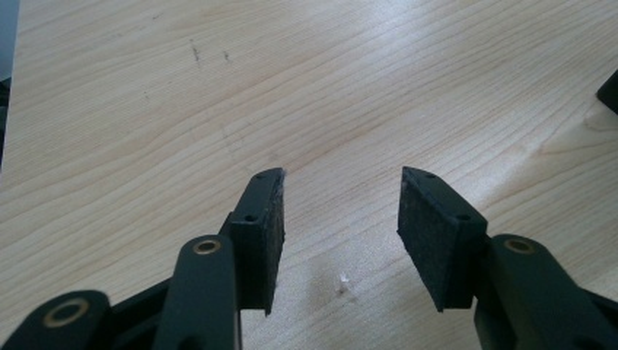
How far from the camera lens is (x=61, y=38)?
0.932 ft

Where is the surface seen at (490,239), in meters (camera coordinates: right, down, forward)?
(0.040, 0.015, 0.070)

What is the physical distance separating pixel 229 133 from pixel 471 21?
0.568ft

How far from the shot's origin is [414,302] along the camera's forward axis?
130 mm

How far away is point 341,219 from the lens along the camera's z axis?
0.504 ft

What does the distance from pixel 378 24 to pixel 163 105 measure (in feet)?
0.521

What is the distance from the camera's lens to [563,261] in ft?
0.421

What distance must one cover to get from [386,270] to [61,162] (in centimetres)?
21.3

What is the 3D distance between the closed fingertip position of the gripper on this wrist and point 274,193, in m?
0.029

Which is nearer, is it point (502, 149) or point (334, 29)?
point (502, 149)

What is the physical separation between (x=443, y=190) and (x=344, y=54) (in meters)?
0.152

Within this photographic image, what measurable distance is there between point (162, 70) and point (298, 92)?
0.112 meters

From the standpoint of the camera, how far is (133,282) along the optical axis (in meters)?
0.155

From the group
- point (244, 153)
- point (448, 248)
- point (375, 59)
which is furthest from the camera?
point (375, 59)

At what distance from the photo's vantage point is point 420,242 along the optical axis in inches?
3.54

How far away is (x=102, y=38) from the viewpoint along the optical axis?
27.2 cm

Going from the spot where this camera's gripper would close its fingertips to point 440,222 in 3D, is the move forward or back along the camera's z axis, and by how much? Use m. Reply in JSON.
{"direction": "back", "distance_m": 0.036}

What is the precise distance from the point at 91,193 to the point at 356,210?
15.8cm

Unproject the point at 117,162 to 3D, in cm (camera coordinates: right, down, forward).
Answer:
(-12.0, -0.8, 19.7)

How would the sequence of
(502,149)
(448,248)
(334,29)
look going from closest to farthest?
(448,248)
(502,149)
(334,29)

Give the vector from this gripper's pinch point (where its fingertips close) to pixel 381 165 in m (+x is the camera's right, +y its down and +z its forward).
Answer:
(0.028, -0.012, 0.051)

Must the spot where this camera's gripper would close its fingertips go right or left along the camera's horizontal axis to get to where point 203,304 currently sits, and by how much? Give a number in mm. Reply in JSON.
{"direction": "left", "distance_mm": 28}

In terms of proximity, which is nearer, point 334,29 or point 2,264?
point 2,264

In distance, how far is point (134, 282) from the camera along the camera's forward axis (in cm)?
15.5

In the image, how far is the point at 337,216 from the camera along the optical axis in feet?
0.508

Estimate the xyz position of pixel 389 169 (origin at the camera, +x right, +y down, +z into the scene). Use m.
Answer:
(0.041, -0.002, 0.163)

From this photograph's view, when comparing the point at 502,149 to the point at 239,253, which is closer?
the point at 239,253
